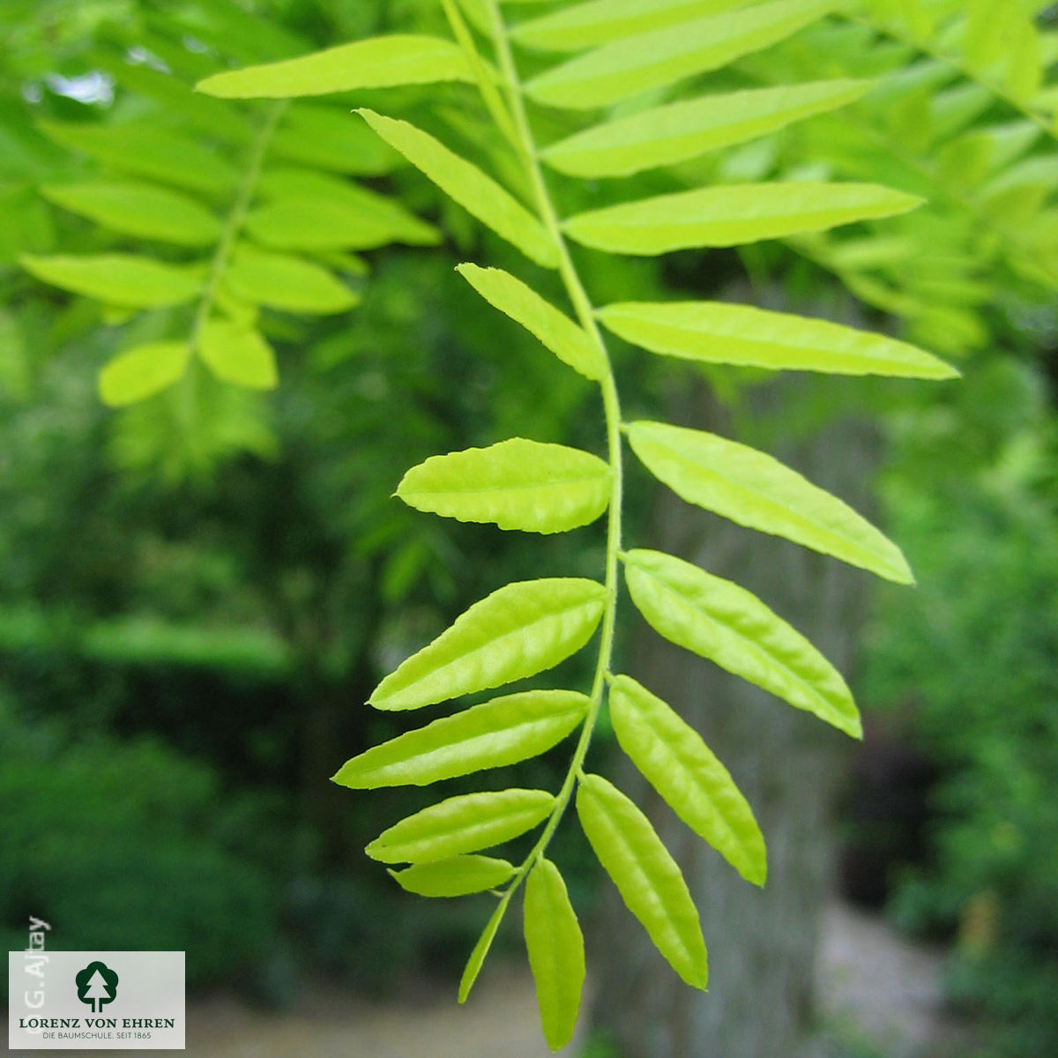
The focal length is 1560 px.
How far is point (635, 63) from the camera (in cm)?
16.4
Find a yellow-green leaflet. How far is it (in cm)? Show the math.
Position in the image: (733, 216)
Edge pixels: (568, 232), (920, 200)
Apparent size = sqrt((920 - 568)^2 + (232 - 200)^2) = 353 px
Actual size ≈ 3.4 cm
Distance = focal length * actual size / apparent size = 1560 * 3.4 / 353 = 15.0 cm
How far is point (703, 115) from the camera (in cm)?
15.4
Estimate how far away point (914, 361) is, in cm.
13.9
